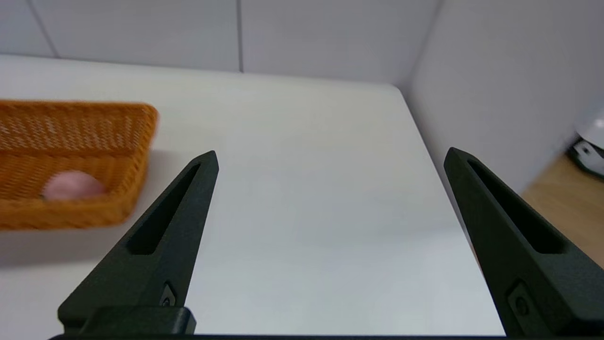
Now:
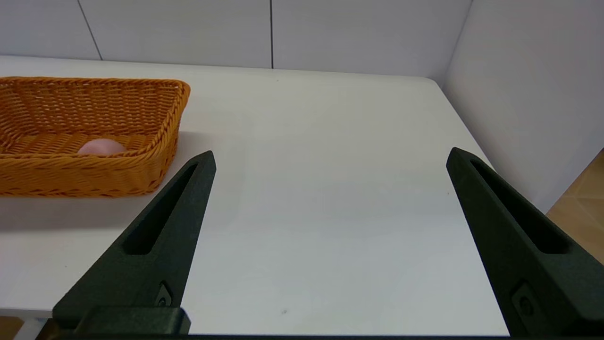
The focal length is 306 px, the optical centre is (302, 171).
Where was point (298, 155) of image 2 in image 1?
[266, 177]
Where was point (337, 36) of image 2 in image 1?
[305, 43]
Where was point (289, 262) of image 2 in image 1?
[257, 292]
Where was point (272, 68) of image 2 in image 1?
[239, 71]
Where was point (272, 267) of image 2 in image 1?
[241, 298]
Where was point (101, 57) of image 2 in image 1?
[57, 55]
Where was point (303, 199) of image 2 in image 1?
[270, 226]
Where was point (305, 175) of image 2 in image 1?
[271, 199]
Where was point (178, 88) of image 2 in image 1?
[147, 112]
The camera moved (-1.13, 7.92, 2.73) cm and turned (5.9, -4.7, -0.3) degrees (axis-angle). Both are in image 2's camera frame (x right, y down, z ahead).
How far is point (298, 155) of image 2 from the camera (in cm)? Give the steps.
In image 1: (266, 177)
Lens distortion: small
Without the rotation = (266, 177) rotated by (-5.9, 4.7, 0.3) degrees = (291, 208)
Disparity in y = 208 - 155 = 53 px
Pixels from centre = 208 - 171 = 37 px
Depth = (focal length * move down - pixels from centre * move ahead) / disparity = (306 * 7.92 - 37 * 2.73) / 53 = (2423.52 - 101.01) / 53 = 2322.51 / 53 = 43.8 cm
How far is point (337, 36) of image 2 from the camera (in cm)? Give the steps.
In image 1: (305, 43)
Lens distortion: small
Without the rotation = (305, 43) rotated by (-5.9, 4.7, 0.3) degrees = (330, 78)
Disparity in y = 78 - 36 = 42 px
Pixels from centre = 78 - 171 = -93 px
Depth = (focal length * move down - pixels from centre * move ahead) / disparity = (306 * 7.92 - (-93) * 2.73) / 42 = (2423.52 - (-253.89)) / 42 = 2677.41 / 42 = 63.7 cm
